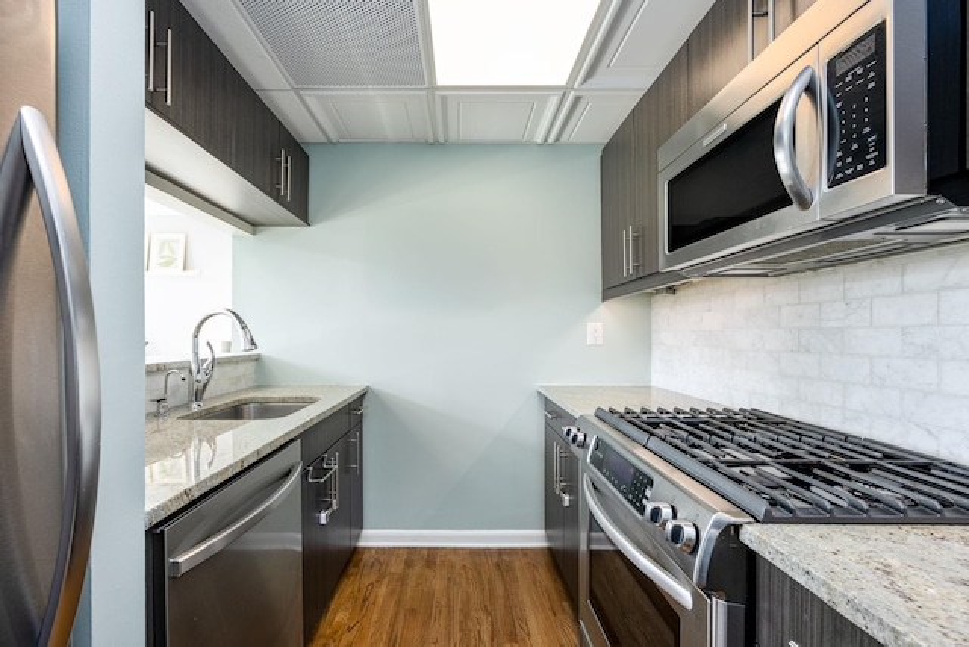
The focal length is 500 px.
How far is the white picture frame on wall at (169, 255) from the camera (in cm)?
313.7
